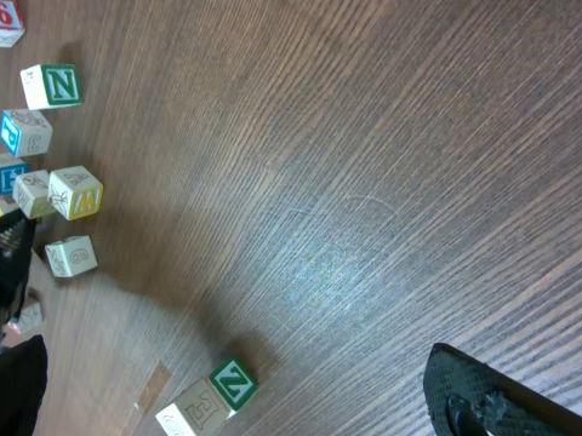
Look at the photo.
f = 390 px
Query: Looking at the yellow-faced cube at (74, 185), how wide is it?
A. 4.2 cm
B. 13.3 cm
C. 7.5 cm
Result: A. 4.2 cm
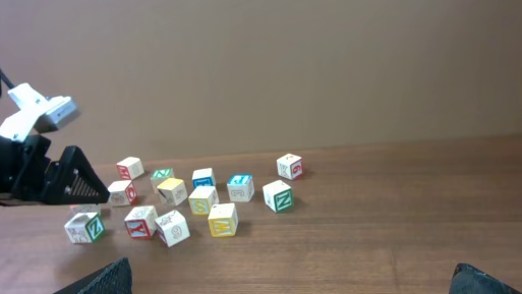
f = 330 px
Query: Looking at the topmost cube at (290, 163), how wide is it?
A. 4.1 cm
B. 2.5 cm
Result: A. 4.1 cm
